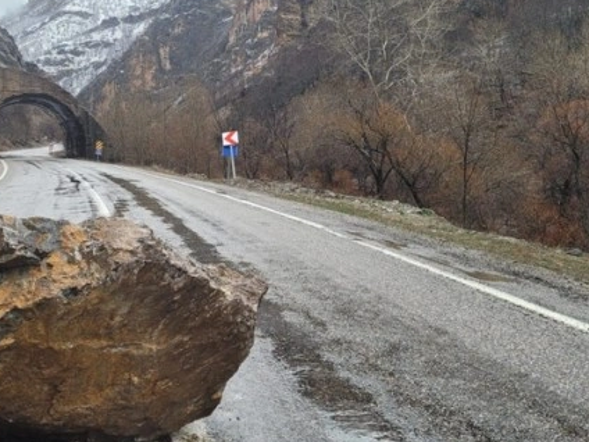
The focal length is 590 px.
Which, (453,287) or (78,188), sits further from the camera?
(78,188)

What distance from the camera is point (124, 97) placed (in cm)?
6138

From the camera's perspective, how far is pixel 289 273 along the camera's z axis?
20.7ft

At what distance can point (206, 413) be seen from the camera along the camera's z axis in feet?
9.58

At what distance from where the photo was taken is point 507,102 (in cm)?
3392

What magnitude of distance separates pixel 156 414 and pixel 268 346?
4.56ft

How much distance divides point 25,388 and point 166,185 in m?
17.2

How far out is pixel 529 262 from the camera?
7.73m

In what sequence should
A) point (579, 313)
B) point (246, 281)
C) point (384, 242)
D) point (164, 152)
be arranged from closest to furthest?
point (246, 281) < point (579, 313) < point (384, 242) < point (164, 152)

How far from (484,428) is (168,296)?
1.60 m

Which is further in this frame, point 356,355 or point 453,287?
point 453,287

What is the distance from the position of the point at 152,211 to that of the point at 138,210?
15.6 inches

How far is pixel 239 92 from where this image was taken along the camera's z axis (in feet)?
260

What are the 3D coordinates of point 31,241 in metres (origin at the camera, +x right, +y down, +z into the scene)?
(-1.20, 0.09, 2.62)

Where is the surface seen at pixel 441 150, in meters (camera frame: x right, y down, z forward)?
(5.54, -2.69, 23.25)

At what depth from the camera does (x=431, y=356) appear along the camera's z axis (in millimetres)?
3852

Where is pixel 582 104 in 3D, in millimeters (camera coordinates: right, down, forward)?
(11743, -4774, 25517)

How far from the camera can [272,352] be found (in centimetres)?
392

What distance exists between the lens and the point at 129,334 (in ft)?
8.60

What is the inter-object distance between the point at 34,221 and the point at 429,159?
21.7m

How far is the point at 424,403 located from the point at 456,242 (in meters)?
6.40

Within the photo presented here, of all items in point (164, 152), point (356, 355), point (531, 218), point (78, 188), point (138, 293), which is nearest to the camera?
point (138, 293)

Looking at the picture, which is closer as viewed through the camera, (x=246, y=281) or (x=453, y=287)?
(x=246, y=281)
